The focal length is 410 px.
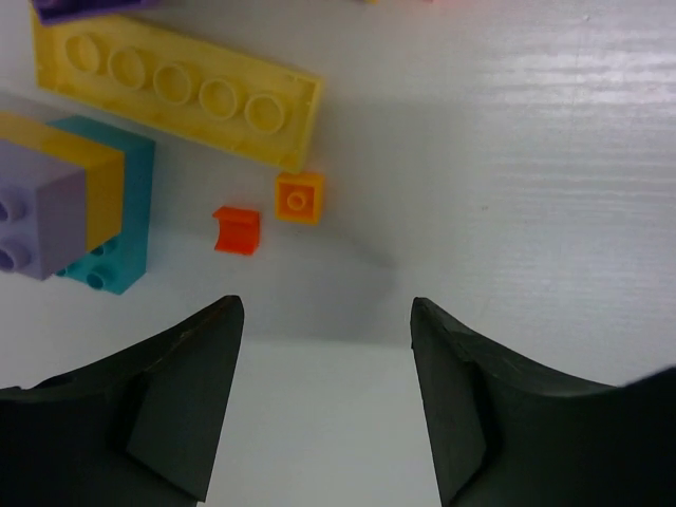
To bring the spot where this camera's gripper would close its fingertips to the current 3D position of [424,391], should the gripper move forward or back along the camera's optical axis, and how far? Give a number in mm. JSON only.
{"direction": "back", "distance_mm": 21}

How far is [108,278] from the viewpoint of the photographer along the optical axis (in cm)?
16.4

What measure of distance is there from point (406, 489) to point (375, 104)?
203 millimetres

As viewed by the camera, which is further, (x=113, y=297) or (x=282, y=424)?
(x=282, y=424)

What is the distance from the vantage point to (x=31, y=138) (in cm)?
12.8

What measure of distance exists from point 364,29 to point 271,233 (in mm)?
81

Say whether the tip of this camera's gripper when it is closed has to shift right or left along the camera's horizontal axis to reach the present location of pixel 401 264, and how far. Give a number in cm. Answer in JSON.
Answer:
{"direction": "right", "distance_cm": 3.0}

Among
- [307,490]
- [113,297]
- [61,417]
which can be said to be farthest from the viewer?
[307,490]

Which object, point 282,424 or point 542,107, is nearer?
point 542,107

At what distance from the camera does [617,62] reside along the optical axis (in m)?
0.12

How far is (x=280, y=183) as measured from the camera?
148 millimetres

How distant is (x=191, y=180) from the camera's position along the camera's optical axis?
0.16 metres

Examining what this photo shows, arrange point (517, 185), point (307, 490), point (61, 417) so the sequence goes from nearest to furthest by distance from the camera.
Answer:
point (61, 417) < point (517, 185) < point (307, 490)

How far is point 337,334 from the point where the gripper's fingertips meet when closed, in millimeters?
40

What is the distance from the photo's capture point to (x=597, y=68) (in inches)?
4.78

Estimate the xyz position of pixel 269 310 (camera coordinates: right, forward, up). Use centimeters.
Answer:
(-3.2, 18.6, -2.3)

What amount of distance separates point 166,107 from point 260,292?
8.2cm

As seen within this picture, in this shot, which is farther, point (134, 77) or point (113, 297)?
point (113, 297)

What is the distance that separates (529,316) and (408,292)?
0.161 feet

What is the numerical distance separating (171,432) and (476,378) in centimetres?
6.6

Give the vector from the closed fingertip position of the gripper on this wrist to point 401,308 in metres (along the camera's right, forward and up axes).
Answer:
(0.031, 0.024, -0.005)

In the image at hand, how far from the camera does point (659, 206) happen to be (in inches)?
5.36

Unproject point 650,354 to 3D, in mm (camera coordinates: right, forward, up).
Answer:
(123, 162, -38)

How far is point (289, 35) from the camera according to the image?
0.433ft

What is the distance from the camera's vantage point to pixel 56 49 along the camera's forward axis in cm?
13.5

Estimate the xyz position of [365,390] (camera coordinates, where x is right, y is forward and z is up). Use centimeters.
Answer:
(1.2, 19.8, -6.3)
